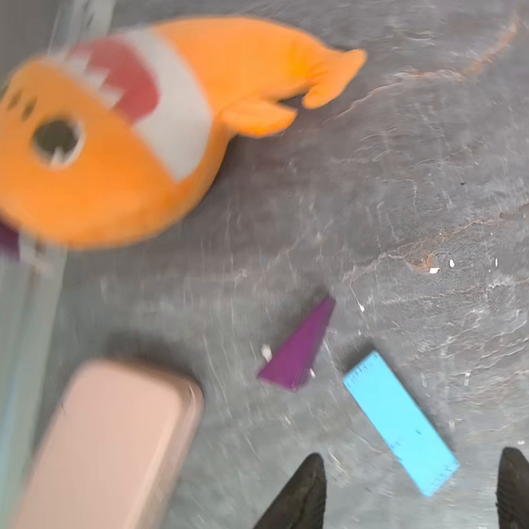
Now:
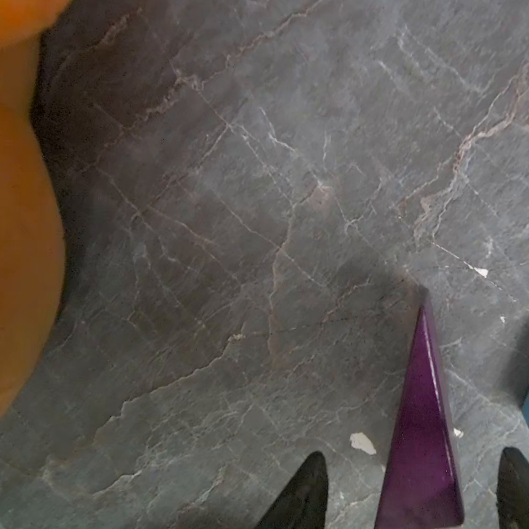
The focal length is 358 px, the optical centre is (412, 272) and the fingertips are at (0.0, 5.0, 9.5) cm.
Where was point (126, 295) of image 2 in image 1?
[207, 229]
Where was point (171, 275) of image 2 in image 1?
[233, 232]
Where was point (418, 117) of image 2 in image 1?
[370, 234]
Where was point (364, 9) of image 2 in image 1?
[371, 187]
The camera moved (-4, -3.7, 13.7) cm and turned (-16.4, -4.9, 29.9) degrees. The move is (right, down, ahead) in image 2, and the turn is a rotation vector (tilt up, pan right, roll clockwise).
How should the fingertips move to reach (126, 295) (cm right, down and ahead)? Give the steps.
Same point in image 1: (207, 229)
Lens distortion: small
Without the rotation = (207, 229) rotated by (16.4, 4.9, -29.9) degrees = (219, 231)
Disparity in x = 219 - 126 = 93 px
Pixels from centre = 219 - 412 = -193 px
Depth = (focal length × move right - pixels from centre × move ahead) / disparity = (358 × (-4) - (-193) × 13.7) / 93 = (-1432 - (-2644.1)) / 93 = 1212.1 / 93 = 13.0 cm
Right of the camera = (x - centre x) × depth / focal length = (126 - 412) × 13.0 / 358 = -10.4 cm
Down from the camera = (y - centre y) × depth / focal length = (295 - 272) × 13.0 / 358 = 0.8 cm
From the fingertips = (right, down, depth) - fingertips = (-10.4, 0.8, 13.0) - (0.0, 5.0, 9.5) = (-10.4, -4.2, 3.5) cm
Between the fingers? no
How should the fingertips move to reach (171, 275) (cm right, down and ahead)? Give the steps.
Same point in image 1: (233, 232)
Lens distortion: small
Without the rotation = (233, 232) rotated by (16.4, 4.9, -29.9) degrees = (241, 221)
Disparity in x = 241 - 171 = 70 px
Pixels from centre = 241 - 412 = -171 px
Depth = (focal length × move right - pixels from centre × move ahead) / disparity = (358 × (-4) - (-171) × 13.7) / 70 = (-1432 - (-2342.7)) / 70 = 910.7 / 70 = 13.0 cm
Right of the camera = (x - centre x) × depth / focal length = (171 - 412) × 13.0 / 358 = -8.8 cm
Down from the camera = (y - centre y) × depth / focal length = (275 - 272) × 13.0 / 358 = 0.1 cm
From the fingertips = (right, down, depth) - fingertips = (-8.8, 0.1, 13.0) - (0.0, 5.0, 9.5) = (-8.8, -4.9, 3.5) cm
Between the fingers? no
